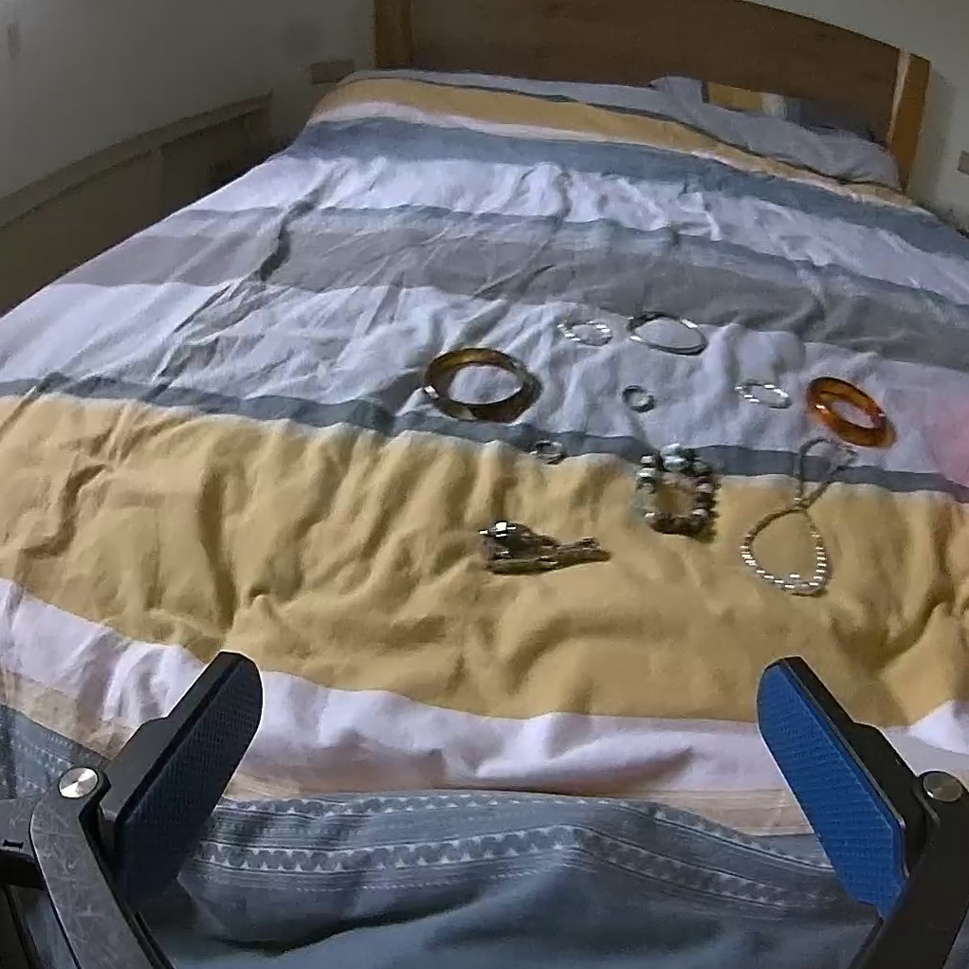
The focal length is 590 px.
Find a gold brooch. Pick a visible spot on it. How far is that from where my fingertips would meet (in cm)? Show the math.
Where the fingertips would meet: at (508, 641), depth ≈ 13.1 cm
Gold brooch: at (540, 553), depth ≈ 30.0 cm
Forward = object depth − fingertip depth = 30.0 − 13.1 = 16.9 cm
Right of the fingertips ≈ 1.6 cm
Down from the fingertips ≈ -0.2 cm
Straight-line distance = √(forward² + right² + down²) = √(16.9² + 1.6² + (-0.2)²) = 17.0 cm
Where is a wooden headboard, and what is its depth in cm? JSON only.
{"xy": [630, 29], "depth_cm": 136.9}
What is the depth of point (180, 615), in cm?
26.7
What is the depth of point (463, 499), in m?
0.324
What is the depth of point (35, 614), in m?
0.245
